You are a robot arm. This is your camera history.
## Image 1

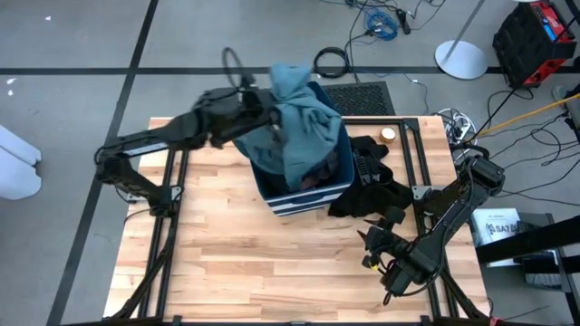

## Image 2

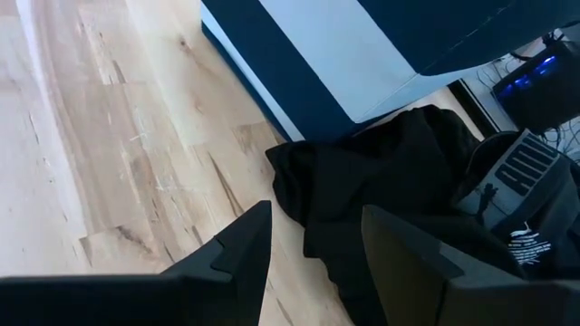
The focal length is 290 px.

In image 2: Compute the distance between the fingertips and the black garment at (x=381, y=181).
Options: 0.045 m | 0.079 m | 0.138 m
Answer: 0.138 m
